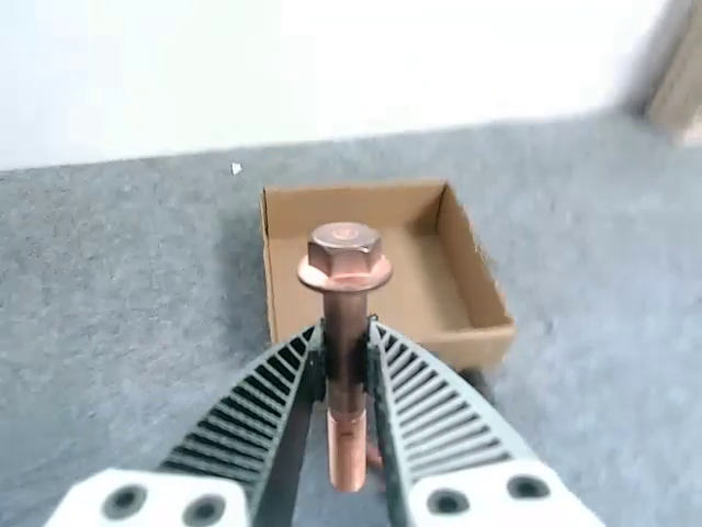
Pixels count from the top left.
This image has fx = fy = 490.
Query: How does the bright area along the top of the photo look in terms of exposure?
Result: Overexposed, nearly pure white
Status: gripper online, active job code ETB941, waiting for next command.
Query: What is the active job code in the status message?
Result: ETB941
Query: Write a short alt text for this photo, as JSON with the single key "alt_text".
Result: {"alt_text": "A gripper holds a copper-coloured bolt upright in front of an open cardboard box on a grey surface."}
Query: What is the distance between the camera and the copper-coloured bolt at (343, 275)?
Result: 0.11 m
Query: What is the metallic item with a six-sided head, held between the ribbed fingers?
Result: It is a flanged hex-head bolt with a coppery finish.
